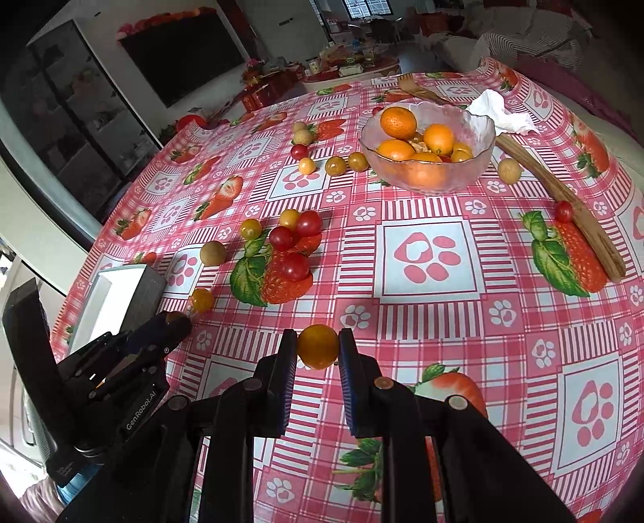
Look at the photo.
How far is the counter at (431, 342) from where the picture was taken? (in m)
Approximately 0.131 meters
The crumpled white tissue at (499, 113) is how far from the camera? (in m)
Approximately 0.174 meters
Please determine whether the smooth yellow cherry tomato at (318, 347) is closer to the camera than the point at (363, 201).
Yep
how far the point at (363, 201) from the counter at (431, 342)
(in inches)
Approximately 5.4 inches
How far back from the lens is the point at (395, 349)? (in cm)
Approximately 13.8 centimeters
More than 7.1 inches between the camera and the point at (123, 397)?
Nope
